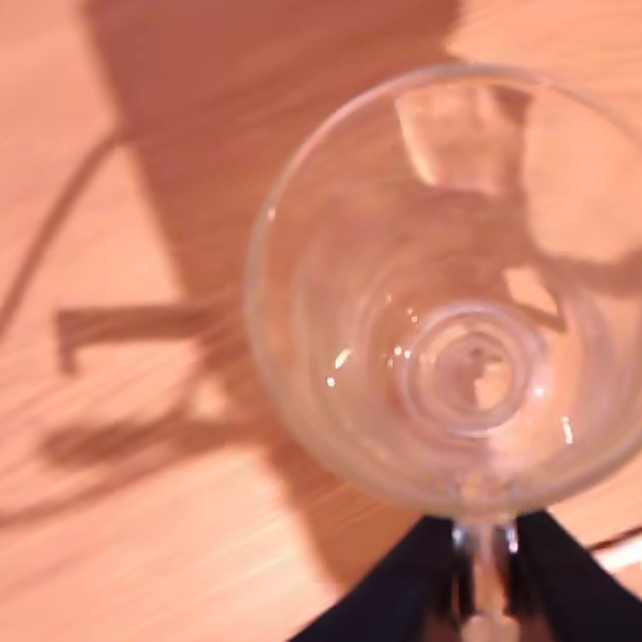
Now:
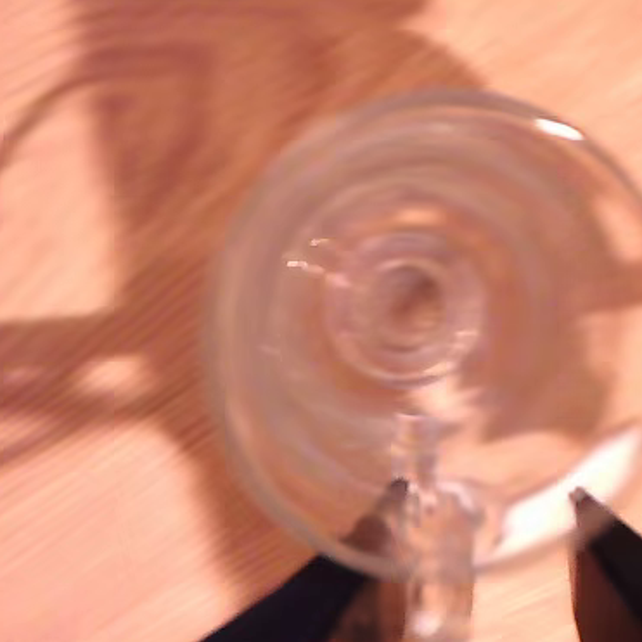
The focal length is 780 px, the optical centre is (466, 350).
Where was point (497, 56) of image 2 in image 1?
out of view
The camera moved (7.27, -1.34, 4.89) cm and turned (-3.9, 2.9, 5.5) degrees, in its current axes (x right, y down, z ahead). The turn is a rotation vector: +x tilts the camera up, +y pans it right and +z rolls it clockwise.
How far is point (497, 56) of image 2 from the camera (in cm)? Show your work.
In image 1: out of view, so can't triangulate
Depth: about 20.8 cm
